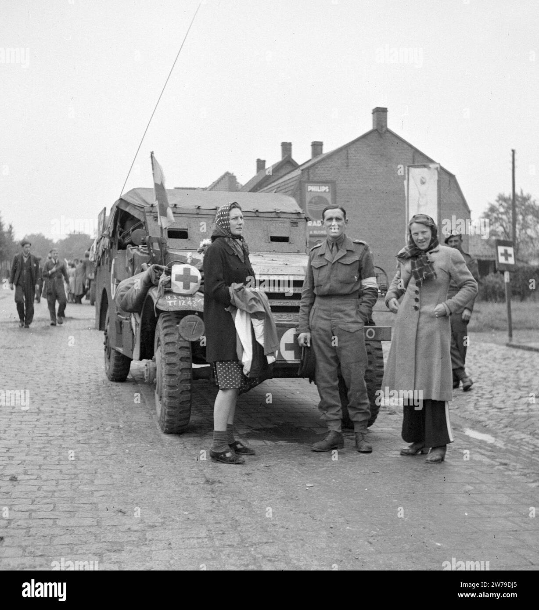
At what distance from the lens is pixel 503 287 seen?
101 ft

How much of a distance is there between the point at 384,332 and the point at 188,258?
200 cm

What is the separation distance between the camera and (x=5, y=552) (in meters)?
3.76

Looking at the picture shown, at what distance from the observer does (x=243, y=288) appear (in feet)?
18.7

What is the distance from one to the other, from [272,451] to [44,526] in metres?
2.33

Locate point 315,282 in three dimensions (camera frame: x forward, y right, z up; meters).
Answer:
(6.18, 0.37, 0.18)

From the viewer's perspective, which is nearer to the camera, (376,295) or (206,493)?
(206,493)

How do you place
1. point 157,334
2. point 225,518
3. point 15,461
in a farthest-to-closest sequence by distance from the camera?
point 157,334 → point 15,461 → point 225,518

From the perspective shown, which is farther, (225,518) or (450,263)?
(450,263)

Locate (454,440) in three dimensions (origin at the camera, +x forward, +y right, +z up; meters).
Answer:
(6.91, 1.65, -1.21)

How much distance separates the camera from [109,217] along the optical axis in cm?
985

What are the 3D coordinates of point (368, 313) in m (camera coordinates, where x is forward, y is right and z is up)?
(6.09, 0.77, -0.07)

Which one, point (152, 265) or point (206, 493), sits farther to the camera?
point (152, 265)

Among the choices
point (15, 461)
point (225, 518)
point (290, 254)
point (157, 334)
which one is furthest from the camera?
point (290, 254)

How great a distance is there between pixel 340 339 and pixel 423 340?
0.63 meters

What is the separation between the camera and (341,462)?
5805mm

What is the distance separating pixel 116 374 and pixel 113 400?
4.12 ft

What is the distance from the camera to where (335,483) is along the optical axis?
204 inches

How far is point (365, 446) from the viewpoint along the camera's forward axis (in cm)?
614

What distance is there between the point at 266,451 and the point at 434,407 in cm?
137

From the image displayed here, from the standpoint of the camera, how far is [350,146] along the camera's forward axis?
45250 millimetres

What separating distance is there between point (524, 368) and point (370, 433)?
210 inches

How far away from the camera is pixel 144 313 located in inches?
283
